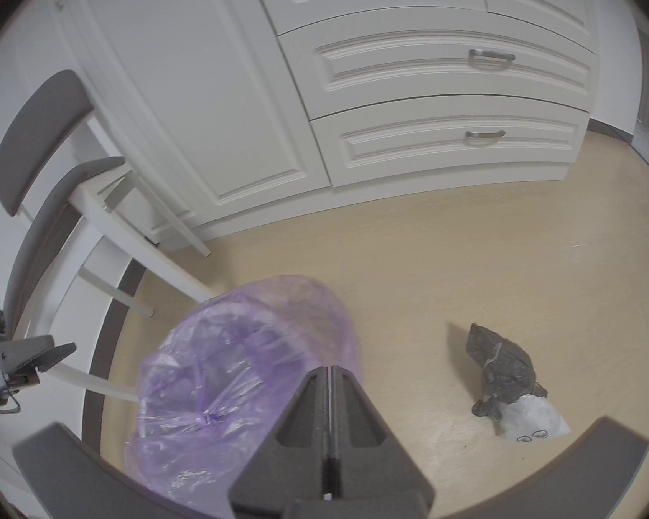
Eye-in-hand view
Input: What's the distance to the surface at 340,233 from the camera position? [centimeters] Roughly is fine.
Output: 53
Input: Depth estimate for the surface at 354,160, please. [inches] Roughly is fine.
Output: 18
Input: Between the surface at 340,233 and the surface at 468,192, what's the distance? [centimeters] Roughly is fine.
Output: 39
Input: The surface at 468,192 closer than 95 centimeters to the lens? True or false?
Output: True.
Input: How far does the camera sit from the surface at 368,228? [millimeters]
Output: 508
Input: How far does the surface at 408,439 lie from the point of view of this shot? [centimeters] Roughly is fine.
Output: 23
